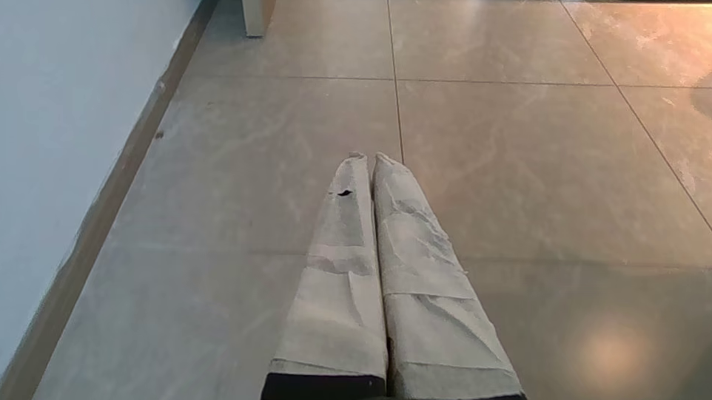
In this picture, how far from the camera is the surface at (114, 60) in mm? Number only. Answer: 978
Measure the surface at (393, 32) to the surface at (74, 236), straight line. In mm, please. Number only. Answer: 1148
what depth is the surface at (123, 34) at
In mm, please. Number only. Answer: 1013
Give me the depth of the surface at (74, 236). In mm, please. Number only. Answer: 842
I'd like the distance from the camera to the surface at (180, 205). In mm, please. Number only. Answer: 1011
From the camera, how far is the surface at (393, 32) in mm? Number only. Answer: 1577
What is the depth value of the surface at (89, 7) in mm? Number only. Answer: 868
